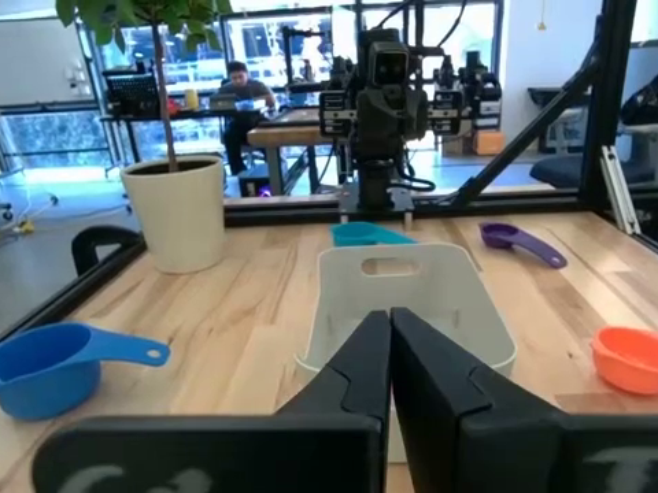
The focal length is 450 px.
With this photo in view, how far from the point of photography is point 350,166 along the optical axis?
0.74 metres

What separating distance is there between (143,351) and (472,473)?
37.2 cm

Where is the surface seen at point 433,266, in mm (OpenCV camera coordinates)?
(104, 20, 434)

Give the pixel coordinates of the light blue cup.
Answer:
[369,236]

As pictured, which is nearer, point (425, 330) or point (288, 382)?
point (425, 330)

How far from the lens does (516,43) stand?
4063 mm

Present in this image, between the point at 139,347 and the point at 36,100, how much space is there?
16.308ft

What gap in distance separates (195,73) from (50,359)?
3958 mm

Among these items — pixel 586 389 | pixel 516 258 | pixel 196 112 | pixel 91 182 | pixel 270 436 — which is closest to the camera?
pixel 270 436

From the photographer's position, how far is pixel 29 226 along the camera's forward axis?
12.519ft

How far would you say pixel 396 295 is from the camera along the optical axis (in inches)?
17.69

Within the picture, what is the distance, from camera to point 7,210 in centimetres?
393.5

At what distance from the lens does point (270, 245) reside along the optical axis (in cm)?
68.8

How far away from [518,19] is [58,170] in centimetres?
469.6

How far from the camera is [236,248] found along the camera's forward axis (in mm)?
686

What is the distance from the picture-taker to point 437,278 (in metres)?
0.44

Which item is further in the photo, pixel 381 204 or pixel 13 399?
pixel 381 204

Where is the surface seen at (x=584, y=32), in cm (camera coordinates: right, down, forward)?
(235.4, -197.3, 397.8)
